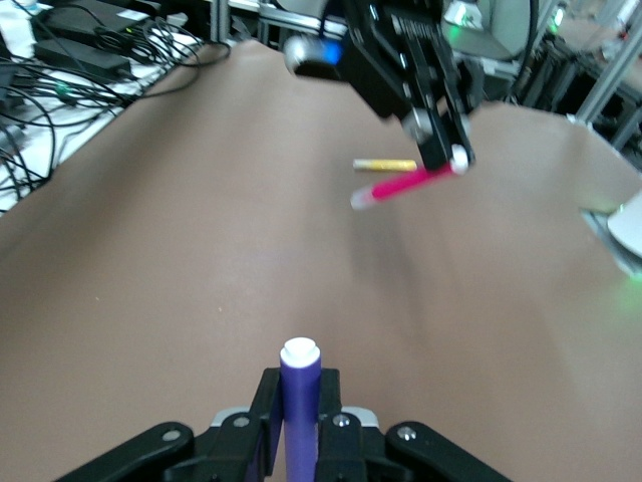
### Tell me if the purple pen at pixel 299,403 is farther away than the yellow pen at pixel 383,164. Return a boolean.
false

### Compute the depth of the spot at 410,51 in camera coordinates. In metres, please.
0.302 metres

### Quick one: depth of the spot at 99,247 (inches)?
19.2 inches

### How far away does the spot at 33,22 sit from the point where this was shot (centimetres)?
87.0 centimetres

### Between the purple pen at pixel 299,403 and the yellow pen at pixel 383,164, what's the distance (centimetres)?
68.3 centimetres

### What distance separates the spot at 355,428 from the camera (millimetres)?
115 millimetres

